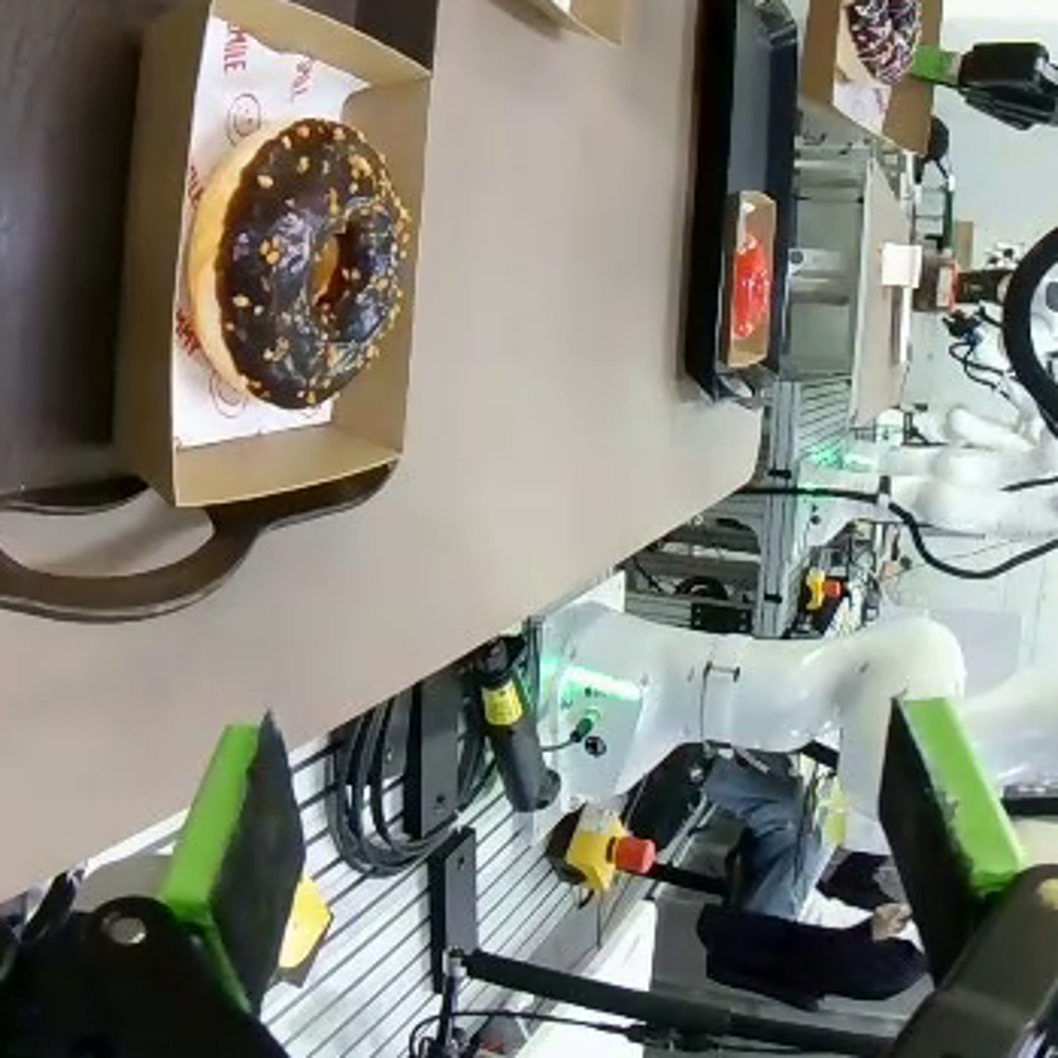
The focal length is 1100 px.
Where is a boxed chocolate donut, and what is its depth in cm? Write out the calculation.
Location: (277, 247)
Edge pixels: (253, 494), (289, 5)
Apparent span = √((289 - 253)² + (494 - 5)²) = 490 px
Real span ≈ 15.0 cm
Depth = focal length × real span / apparent span = 1100 × 15.0 / 490 = 33.7 cm
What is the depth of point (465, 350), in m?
0.517
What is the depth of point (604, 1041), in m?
1.130
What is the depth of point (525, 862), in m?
1.026
